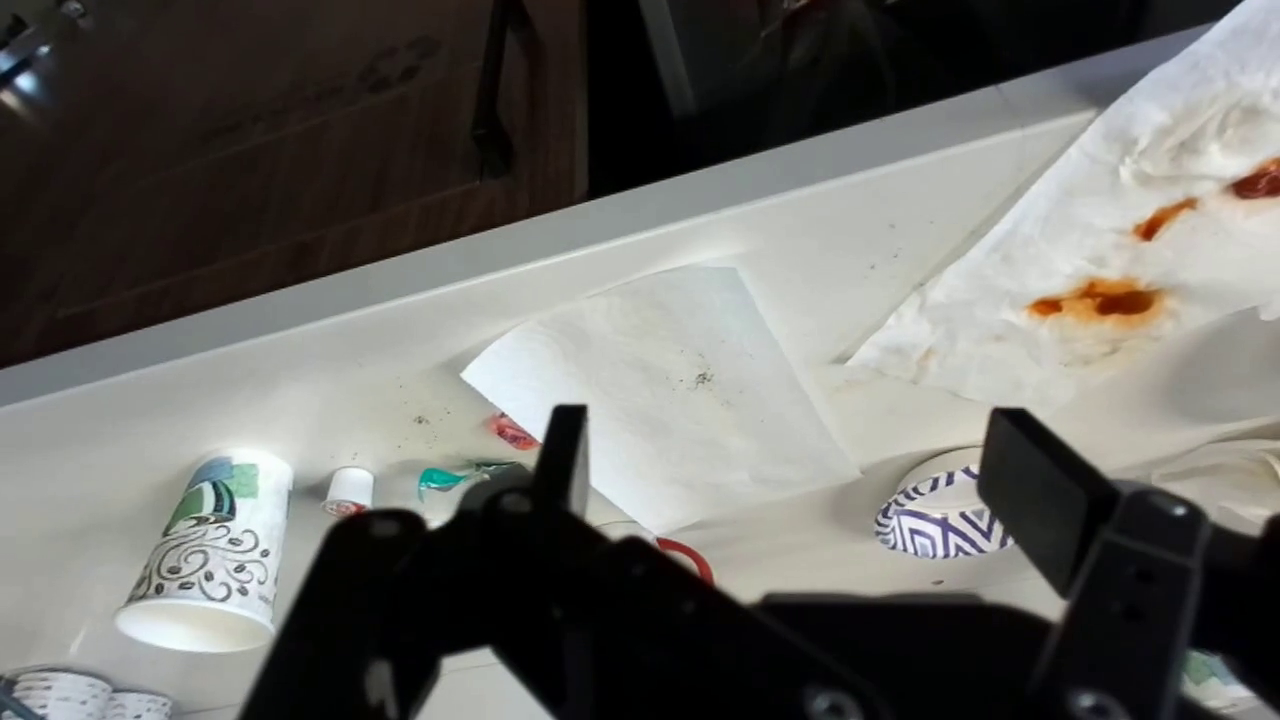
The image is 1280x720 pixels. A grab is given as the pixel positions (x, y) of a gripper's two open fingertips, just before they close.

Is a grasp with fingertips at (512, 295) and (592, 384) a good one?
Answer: No

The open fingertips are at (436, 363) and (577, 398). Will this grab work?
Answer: No

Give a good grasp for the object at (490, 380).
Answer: [[456, 345], [553, 412]]

